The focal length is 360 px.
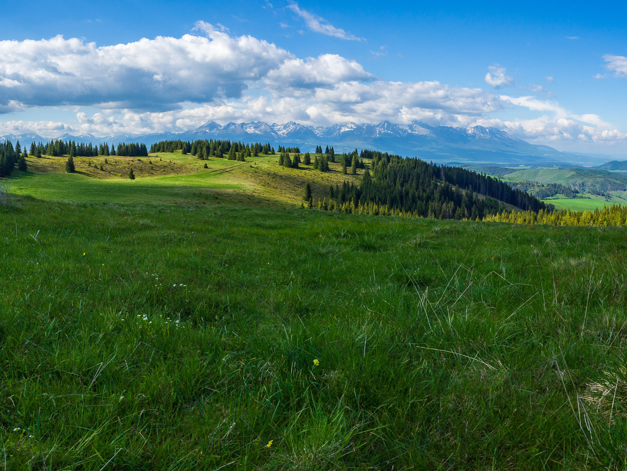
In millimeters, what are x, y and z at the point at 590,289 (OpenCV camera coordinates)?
(3582, 705, 4984)

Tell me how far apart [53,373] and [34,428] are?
0.65 meters

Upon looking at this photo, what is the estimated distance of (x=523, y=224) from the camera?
74.0 ft

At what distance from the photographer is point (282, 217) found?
26179 mm

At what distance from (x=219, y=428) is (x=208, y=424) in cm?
9

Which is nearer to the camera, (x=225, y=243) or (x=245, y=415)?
(x=245, y=415)

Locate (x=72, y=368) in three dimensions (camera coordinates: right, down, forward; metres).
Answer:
(-1.80, 0.99, 2.52)

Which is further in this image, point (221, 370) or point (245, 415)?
point (221, 370)

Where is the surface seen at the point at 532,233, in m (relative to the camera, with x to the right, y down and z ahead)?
(7.76, -0.04, 13.49)

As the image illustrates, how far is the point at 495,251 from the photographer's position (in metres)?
8.80

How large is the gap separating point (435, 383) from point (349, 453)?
972 millimetres

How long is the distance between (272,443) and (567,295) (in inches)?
179

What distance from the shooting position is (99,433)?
77.4 inches

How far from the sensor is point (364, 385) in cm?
253

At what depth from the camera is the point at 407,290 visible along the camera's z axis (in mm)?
5708

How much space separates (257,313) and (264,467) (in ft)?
8.22

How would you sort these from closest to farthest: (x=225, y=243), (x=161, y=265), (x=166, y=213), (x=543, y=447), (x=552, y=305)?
(x=543, y=447)
(x=552, y=305)
(x=161, y=265)
(x=225, y=243)
(x=166, y=213)

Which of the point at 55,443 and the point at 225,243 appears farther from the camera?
the point at 225,243

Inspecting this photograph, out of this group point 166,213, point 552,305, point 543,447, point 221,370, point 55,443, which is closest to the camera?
point 55,443

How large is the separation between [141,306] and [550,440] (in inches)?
151

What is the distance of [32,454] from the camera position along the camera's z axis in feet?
5.80

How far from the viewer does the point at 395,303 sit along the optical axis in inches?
173

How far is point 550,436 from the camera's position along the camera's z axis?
2184mm
